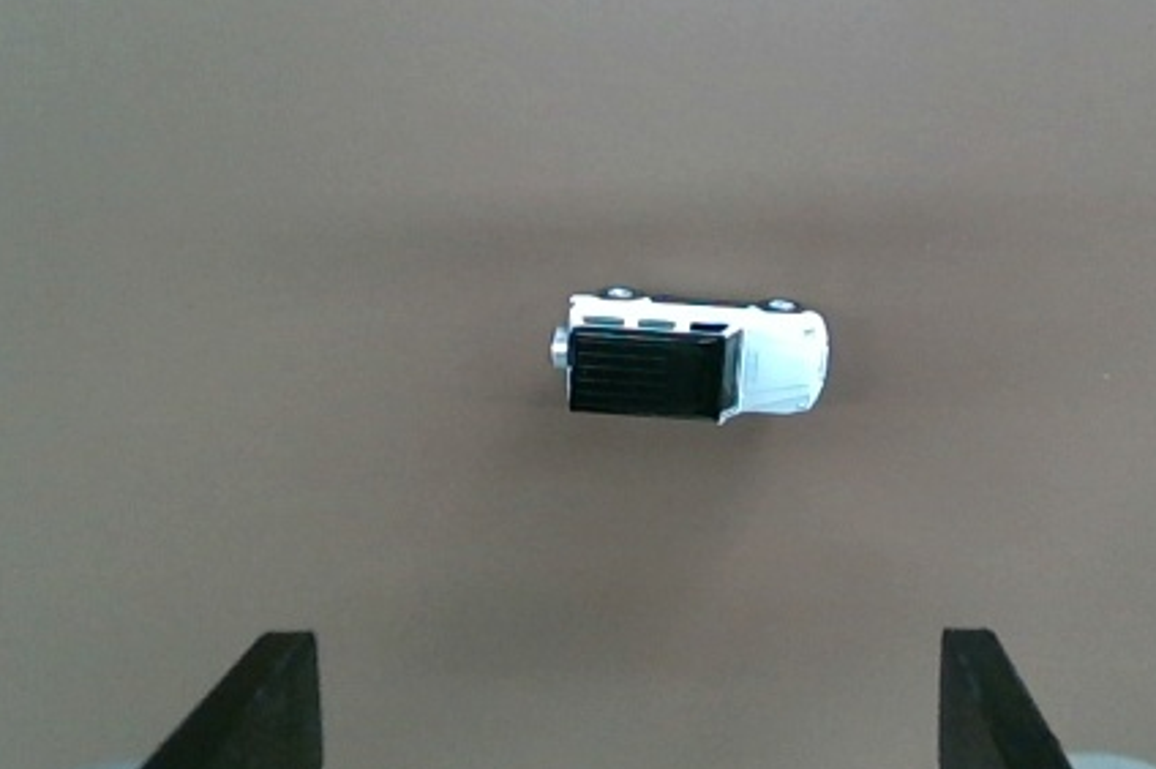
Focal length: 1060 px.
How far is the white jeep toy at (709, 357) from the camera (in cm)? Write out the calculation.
Real size ≈ 12.9 cm
Edge pixels: (551, 346), (823, 365)
Size in the image = sqrt((823 - 551)^2 + (365 - 346)^2) = 273 px
Depth = focal length * real size / size in the image = 1060 * 12.9 / 273 = 50.1 cm
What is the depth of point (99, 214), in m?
0.525
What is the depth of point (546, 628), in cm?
57.1
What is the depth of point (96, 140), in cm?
51.7
